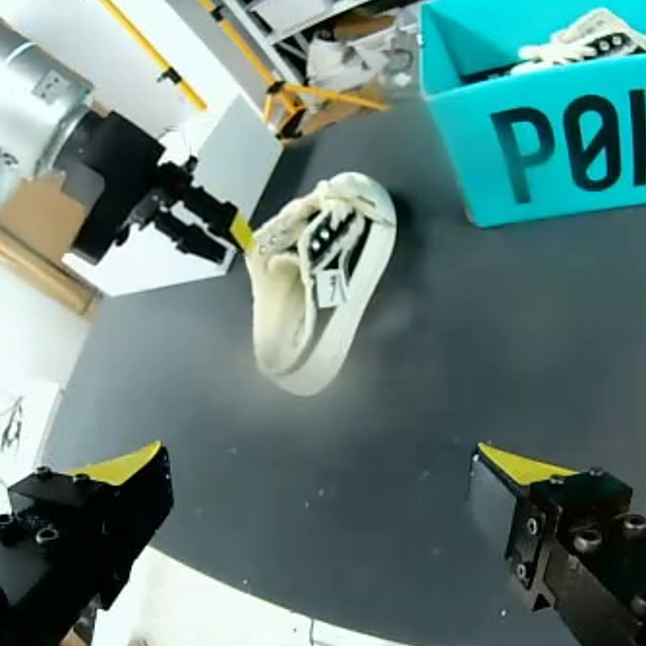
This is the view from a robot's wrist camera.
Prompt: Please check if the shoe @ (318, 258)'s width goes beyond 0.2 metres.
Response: No.

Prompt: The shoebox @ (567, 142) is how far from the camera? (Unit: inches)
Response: 11 inches.

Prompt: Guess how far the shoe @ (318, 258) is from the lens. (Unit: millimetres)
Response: 376 millimetres.

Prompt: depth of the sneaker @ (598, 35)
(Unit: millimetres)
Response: 297 millimetres.

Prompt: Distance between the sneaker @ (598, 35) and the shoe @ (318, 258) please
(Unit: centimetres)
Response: 41 centimetres.

